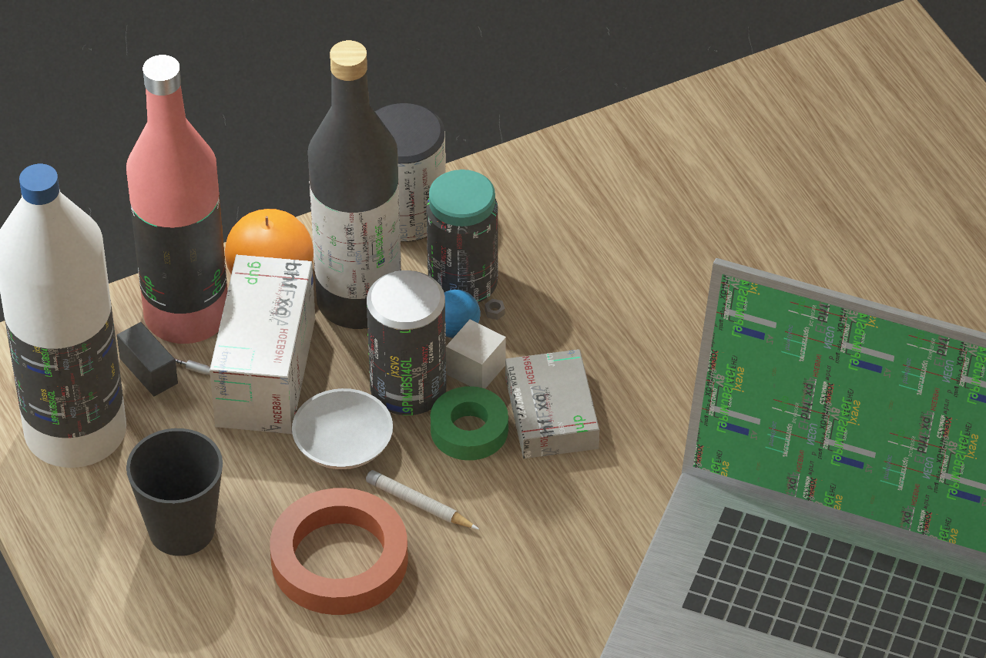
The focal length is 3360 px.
> What's the distance from my viewpoint to the box at (551, 404)?
[a] 6 ft
[b] 9 ft
[c] 4 ft
[d] 14 ft
[b] 9 ft
> What's the distance from my viewpoint to the bottle at (60, 326)?
[a] 9 ft
[b] 14 ft
[a] 9 ft
> What's the distance from my viewpoint to the block at (147, 359)?
[a] 14 ft
[b] 9 ft
[c] 6 ft
[d] 4 ft
[b] 9 ft
> What's the distance from my viewpoint to the point at (947, 453)?
[a] 15 ft
[b] 9 ft
[c] 5 ft
[b] 9 ft
> What's the distance from my viewpoint to the point at (216, 493)?
[a] 6 ft
[b] 9 ft
[c] 21 ft
[d] 14 ft
[b] 9 ft
